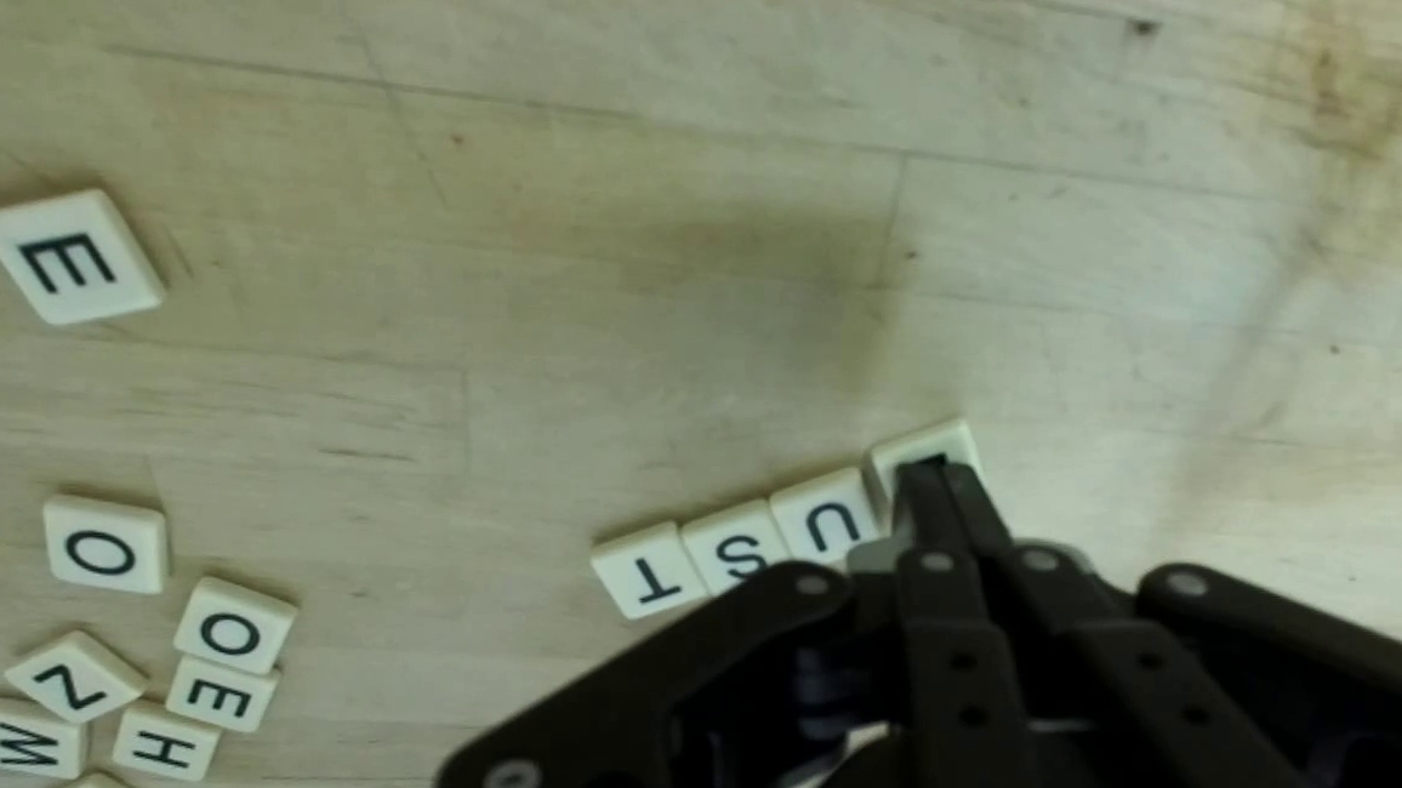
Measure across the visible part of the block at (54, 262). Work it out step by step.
Physical size ≈ 2.0 cm
Edge pixels: (8, 272), (139, 245)
Apparent size = √((139 - 8)² + (272 - 245)²) = 134 px
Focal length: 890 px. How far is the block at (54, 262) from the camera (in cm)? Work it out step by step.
Depth = focal length × physical size / apparent size = 890 × 2.0 / 134 = 13.3 cm
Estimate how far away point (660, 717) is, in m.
0.094
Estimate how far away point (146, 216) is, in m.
0.137
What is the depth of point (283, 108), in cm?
13.0
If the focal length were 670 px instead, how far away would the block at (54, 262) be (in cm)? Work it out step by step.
Depth = focal length × physical size / apparent size = 670 × 2.0 / 134 = 10.0 cm
